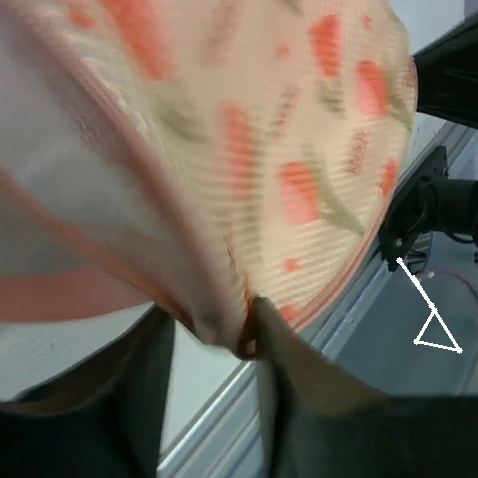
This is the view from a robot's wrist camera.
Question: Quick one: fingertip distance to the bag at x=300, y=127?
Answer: 7.2 cm.

